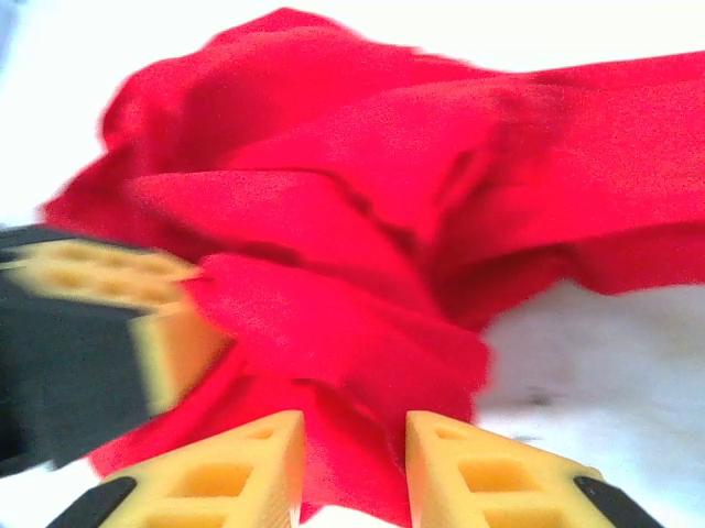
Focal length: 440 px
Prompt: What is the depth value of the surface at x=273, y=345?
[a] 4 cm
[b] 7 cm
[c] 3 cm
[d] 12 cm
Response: d

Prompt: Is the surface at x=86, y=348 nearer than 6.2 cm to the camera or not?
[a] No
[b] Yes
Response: a

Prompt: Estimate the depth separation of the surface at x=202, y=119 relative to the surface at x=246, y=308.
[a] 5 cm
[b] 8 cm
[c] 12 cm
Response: b

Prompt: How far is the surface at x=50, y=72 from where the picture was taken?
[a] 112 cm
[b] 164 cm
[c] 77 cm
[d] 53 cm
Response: d

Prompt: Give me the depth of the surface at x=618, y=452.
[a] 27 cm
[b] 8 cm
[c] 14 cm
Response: c

